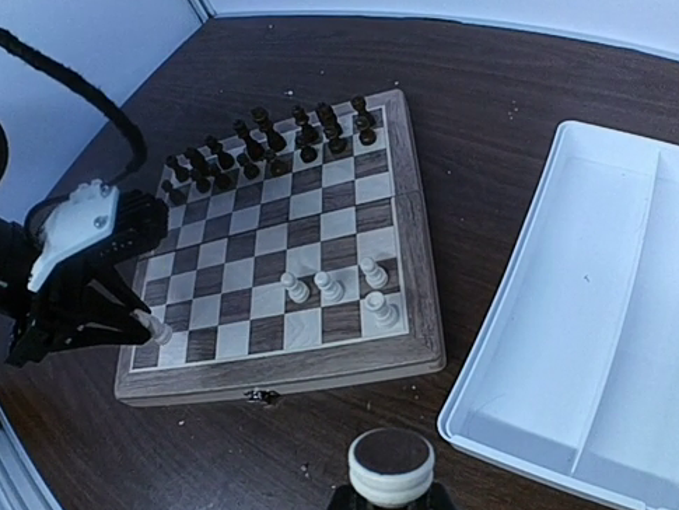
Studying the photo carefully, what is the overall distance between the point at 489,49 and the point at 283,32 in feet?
1.083

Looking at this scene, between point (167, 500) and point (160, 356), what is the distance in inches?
4.84

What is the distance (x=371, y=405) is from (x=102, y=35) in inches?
30.28

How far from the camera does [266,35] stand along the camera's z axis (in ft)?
2.239

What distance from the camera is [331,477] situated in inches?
12.14

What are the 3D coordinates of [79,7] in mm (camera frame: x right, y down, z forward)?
(-454, -416, 656)

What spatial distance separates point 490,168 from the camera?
0.400m

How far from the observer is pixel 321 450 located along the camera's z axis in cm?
32.1

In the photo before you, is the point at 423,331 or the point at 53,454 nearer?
the point at 423,331

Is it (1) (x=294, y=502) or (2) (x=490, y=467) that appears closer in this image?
(2) (x=490, y=467)

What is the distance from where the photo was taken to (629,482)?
0.761 feet

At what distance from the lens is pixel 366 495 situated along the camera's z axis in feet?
0.258

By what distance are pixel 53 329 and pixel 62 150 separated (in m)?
0.597

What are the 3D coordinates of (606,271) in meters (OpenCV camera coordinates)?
(0.196, 0.012, 0.311)

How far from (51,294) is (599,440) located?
0.352m

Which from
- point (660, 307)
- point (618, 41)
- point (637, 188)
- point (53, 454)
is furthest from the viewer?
point (618, 41)

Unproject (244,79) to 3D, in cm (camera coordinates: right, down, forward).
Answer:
(-13.6, -24.5, 62.8)

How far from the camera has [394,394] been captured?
0.326 m

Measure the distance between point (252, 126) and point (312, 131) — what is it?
129 millimetres

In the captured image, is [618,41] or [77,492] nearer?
[77,492]

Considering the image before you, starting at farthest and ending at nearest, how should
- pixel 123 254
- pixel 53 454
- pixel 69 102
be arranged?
pixel 69 102
pixel 53 454
pixel 123 254

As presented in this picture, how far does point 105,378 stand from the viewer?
429 millimetres

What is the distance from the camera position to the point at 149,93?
2.381 feet
